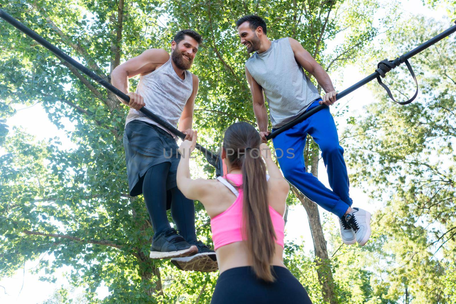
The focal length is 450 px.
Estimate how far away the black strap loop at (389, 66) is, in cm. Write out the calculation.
Edges: (386, 59), (406, 104)
True size ≈ 34.2 cm
Size in the image = √((406 - 386)² + (104 - 59)²) = 49 px
Distance from the camera = focal length × true size / size in the image = 450 × 34.2 / 49 = 314.1 cm
